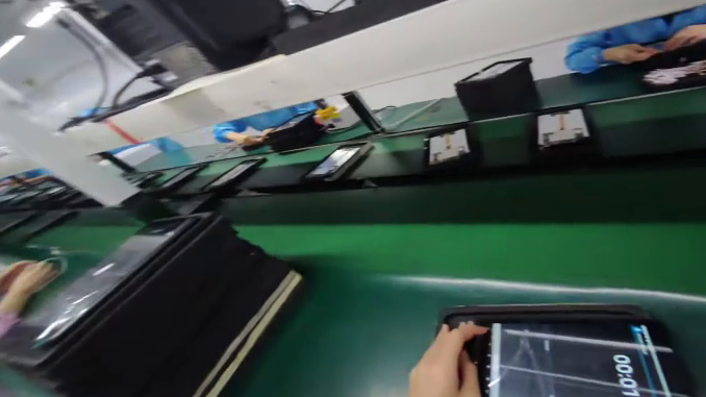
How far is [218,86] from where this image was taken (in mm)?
327

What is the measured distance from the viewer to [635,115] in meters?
0.566

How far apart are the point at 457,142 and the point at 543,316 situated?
582mm

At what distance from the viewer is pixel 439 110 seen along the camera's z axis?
1.124 m

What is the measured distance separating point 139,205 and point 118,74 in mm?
321

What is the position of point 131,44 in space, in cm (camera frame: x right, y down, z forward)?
(-39.7, -37.8, 66.1)

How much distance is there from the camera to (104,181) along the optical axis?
0.670 metres

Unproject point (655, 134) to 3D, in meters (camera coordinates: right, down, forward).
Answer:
(0.587, -0.151, 0.496)

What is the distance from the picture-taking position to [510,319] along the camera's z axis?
0.414 meters

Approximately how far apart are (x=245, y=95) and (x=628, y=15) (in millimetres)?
310

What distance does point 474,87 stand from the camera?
33.77 inches

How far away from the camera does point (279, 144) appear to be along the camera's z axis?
5.070 feet

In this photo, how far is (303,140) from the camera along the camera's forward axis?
5.019 ft

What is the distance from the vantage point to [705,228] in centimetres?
34.0

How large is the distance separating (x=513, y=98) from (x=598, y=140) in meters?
0.305

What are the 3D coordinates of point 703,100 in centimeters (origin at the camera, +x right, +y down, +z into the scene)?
(73.8, -26.1, 49.1)
